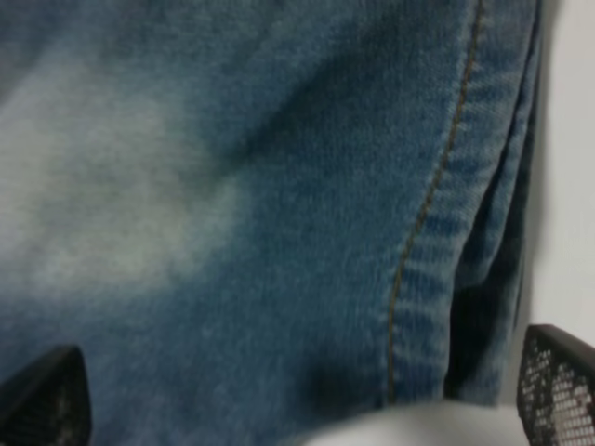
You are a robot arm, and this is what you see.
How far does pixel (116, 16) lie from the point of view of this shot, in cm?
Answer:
The depth is 21.2cm.
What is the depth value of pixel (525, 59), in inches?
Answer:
I'd estimate 7.1in.
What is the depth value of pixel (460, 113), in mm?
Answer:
182mm from the camera.
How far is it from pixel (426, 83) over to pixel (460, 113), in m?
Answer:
It comes to 0.015m.
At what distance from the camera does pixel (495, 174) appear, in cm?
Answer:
The camera is 18.4cm from pixel (495, 174).
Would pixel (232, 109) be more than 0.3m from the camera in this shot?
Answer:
no
